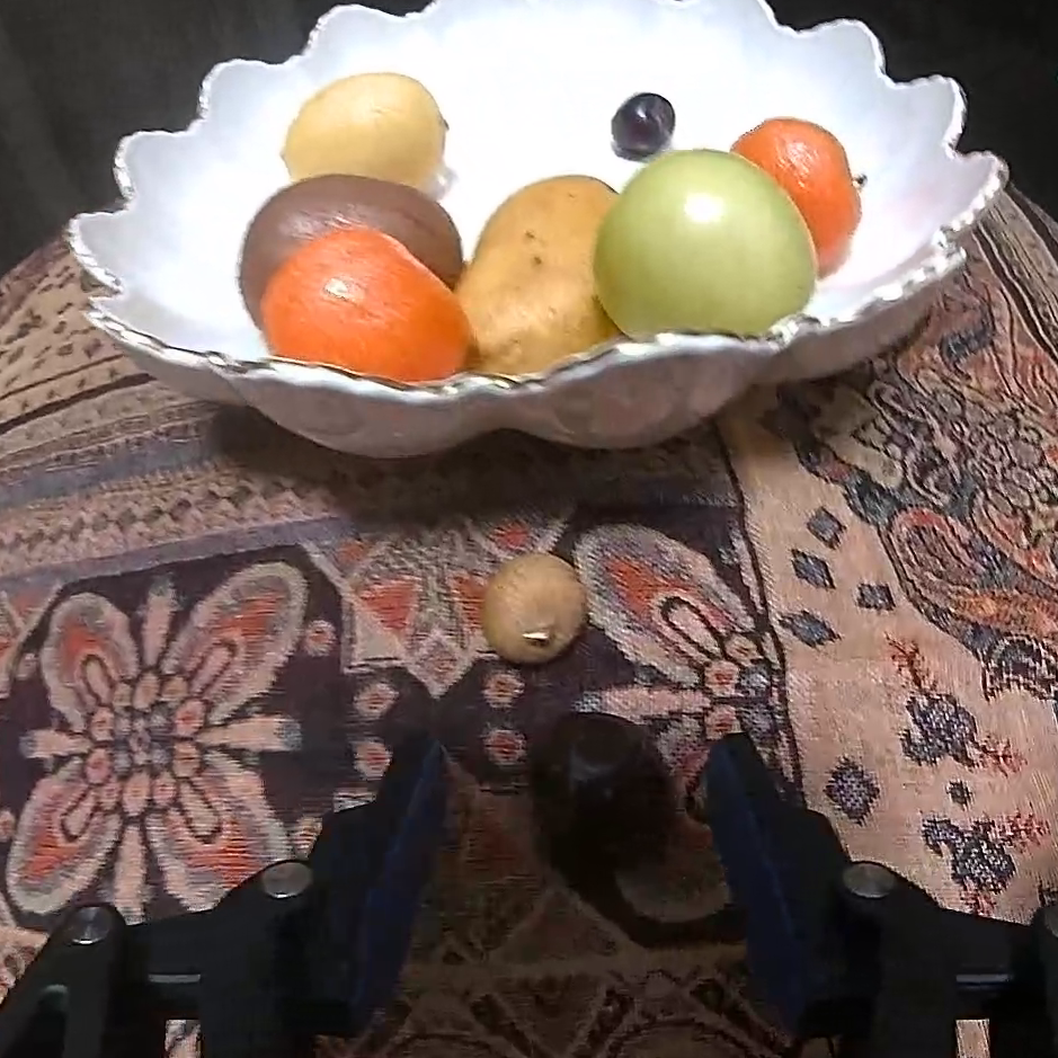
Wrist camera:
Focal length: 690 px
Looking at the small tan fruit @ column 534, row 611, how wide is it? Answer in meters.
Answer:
0.022 m
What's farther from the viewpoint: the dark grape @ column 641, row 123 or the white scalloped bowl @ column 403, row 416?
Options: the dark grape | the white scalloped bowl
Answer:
the dark grape
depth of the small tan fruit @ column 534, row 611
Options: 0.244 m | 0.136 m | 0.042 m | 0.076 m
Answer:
0.136 m
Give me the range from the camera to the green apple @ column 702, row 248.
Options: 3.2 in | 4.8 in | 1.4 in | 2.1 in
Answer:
4.8 in
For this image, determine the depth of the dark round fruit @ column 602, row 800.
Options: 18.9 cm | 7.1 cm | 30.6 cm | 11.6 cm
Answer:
11.6 cm
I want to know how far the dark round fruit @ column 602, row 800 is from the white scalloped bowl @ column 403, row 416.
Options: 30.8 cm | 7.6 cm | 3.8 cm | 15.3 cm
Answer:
7.6 cm
